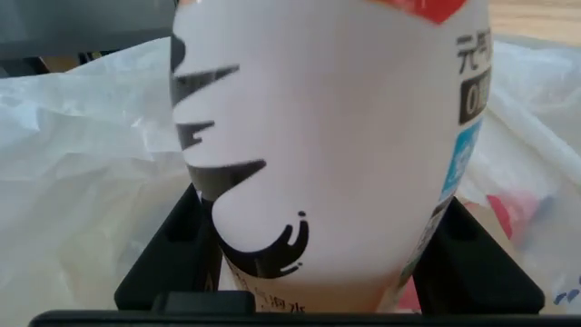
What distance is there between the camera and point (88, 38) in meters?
0.285

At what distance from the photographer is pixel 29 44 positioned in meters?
0.296

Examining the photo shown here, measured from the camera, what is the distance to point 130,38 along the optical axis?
10.94 inches

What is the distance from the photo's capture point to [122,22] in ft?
0.893

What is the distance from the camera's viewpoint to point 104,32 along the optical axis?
279 millimetres

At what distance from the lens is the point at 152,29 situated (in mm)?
272
